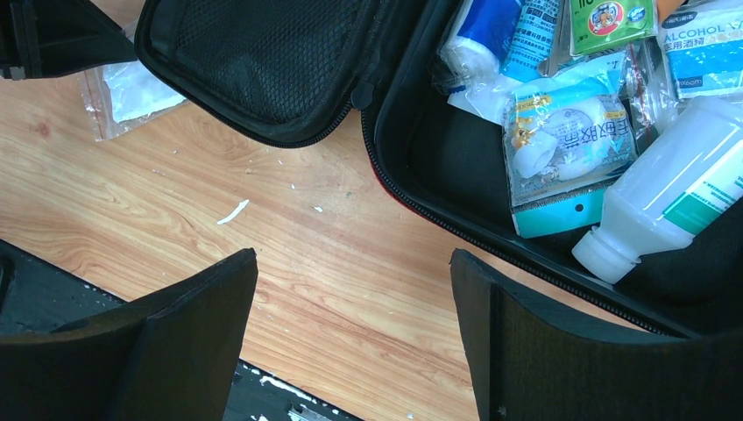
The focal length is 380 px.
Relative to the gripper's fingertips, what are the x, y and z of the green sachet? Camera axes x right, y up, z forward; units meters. (0.123, 0.108, 0.031)
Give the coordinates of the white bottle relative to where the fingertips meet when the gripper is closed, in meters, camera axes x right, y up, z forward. (0.152, 0.029, 0.028)
